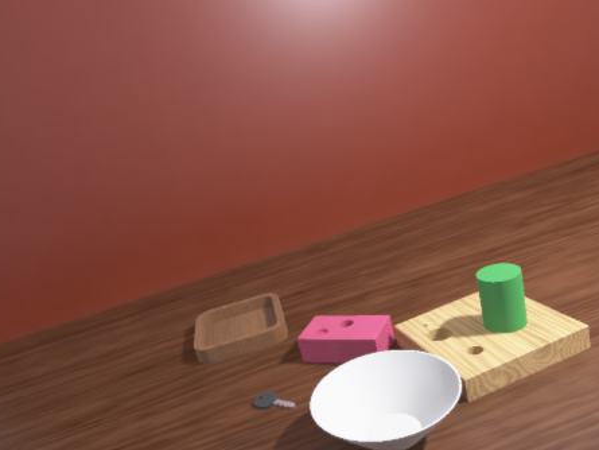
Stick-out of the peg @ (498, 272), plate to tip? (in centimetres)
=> 4.8 cm
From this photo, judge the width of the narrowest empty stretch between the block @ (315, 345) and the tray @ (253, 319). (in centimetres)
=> 4.2 cm
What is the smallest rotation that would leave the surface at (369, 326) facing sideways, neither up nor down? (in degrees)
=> 90°
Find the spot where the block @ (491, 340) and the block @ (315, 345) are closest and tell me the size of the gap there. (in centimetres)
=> 0.6 cm
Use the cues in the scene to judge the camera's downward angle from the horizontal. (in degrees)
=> 16°
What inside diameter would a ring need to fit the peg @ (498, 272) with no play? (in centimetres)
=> 3.5 cm
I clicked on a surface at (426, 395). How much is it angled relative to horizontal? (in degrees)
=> 47°
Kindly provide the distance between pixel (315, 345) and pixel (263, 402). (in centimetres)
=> 7.6 cm
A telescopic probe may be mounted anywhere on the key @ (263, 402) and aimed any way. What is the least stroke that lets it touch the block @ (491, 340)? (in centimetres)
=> 11.6 cm
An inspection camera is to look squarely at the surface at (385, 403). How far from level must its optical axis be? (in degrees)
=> 44°
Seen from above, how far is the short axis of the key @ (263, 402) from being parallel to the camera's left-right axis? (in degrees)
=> 50°
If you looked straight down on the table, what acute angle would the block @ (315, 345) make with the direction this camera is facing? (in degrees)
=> 60°
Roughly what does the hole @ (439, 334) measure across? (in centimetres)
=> 2.2 cm
